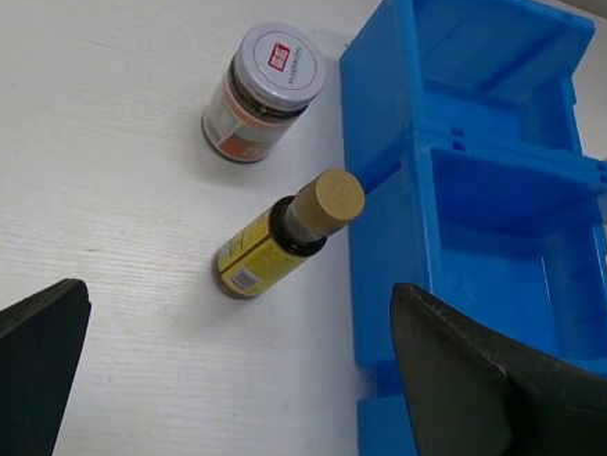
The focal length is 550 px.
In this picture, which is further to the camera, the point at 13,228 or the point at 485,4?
the point at 485,4

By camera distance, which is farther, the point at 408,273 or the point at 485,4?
the point at 485,4

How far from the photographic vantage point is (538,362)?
0.305ft

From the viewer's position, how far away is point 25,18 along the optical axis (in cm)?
39.0

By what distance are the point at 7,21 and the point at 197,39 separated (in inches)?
5.74

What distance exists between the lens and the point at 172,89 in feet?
1.391

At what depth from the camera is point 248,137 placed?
391 mm

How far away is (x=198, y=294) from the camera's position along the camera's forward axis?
0.380 metres

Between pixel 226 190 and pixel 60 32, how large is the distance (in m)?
0.174

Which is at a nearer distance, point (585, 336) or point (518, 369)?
point (518, 369)

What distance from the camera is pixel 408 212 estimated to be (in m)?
0.371

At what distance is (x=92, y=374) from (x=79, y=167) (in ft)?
0.472

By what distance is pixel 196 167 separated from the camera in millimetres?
410

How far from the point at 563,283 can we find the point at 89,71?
1.457 ft

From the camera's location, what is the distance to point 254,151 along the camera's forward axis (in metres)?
0.410

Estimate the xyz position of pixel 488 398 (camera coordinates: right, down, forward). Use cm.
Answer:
(2.9, 2.7, 8.8)

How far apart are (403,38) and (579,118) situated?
340mm

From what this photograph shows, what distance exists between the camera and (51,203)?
0.355 meters

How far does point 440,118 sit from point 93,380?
1.278ft

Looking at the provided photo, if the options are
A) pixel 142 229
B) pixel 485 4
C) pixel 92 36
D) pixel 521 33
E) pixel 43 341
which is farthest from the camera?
pixel 521 33

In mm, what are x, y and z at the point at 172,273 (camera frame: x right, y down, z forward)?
(-92, 32, 376)

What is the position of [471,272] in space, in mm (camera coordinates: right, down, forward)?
(147, 39, 490)

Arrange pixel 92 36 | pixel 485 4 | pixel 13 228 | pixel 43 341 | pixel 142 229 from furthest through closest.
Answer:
1. pixel 485 4
2. pixel 92 36
3. pixel 142 229
4. pixel 13 228
5. pixel 43 341
